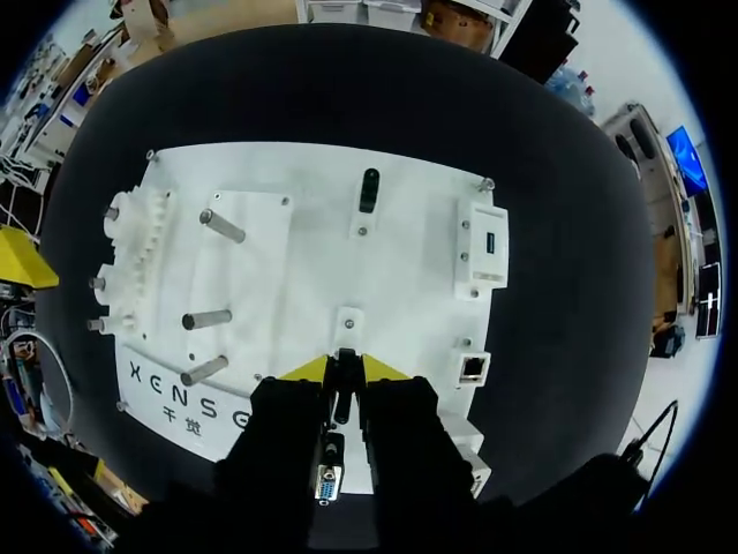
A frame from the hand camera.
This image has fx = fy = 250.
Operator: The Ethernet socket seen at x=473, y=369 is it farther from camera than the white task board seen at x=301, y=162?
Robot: nope
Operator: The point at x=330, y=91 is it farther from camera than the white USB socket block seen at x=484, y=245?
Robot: yep
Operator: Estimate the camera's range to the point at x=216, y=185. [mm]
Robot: 147mm
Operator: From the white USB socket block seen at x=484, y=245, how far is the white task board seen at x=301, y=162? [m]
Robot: 0.128m
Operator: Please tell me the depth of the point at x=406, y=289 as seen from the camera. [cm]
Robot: 14.4cm
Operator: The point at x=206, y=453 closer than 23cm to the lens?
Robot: yep
